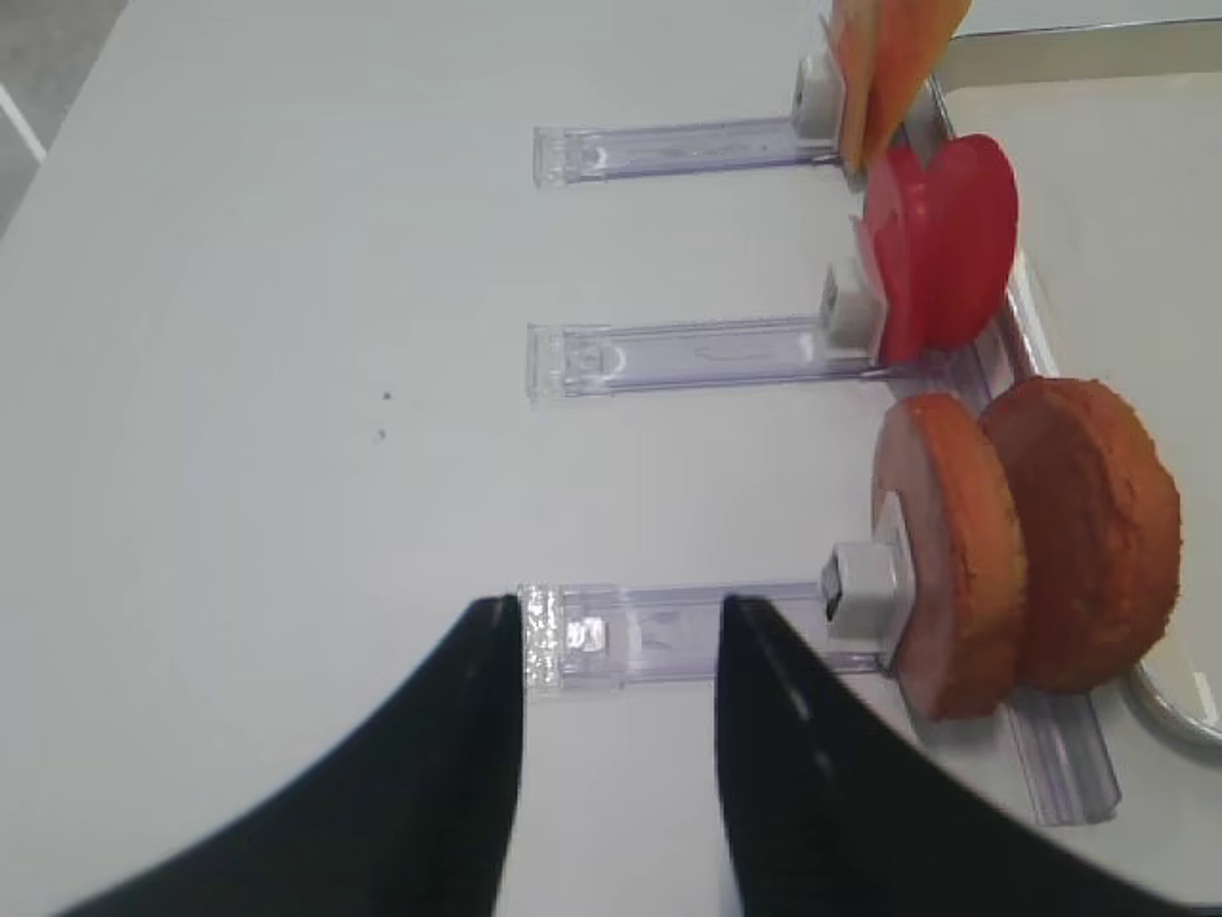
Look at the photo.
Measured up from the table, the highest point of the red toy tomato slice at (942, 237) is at 81 mm.
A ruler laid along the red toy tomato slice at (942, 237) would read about 69 mm.
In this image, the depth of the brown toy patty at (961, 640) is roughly 240 mm.
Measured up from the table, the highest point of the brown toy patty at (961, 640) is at 97 mm.
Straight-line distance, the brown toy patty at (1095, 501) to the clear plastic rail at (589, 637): 167 mm.
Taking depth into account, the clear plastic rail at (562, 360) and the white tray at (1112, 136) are 292 mm apart.
